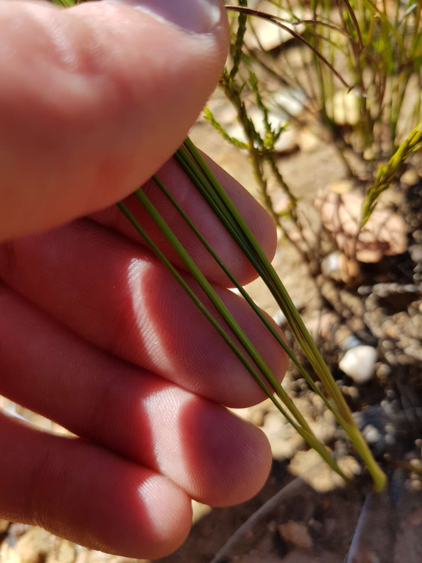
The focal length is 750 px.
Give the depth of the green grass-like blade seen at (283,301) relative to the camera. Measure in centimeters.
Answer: 15.0
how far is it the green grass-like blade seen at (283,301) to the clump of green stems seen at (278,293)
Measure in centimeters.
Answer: 0.2
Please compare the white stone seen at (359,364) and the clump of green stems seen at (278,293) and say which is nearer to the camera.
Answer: clump of green stems
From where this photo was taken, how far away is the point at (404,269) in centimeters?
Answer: 20.1
